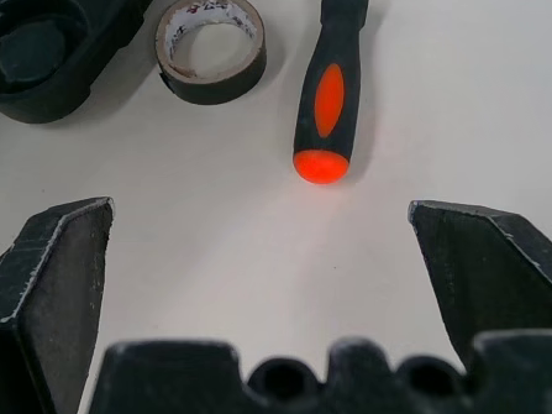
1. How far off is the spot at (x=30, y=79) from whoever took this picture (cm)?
20.9 centimeters
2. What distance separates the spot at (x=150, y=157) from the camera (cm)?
21.4 centimeters
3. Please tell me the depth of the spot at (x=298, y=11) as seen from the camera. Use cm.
23.2 centimeters
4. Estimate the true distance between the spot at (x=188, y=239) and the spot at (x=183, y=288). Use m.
0.021 meters
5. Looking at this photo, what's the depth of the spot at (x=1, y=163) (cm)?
21.5 centimeters
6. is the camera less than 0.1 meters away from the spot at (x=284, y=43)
no
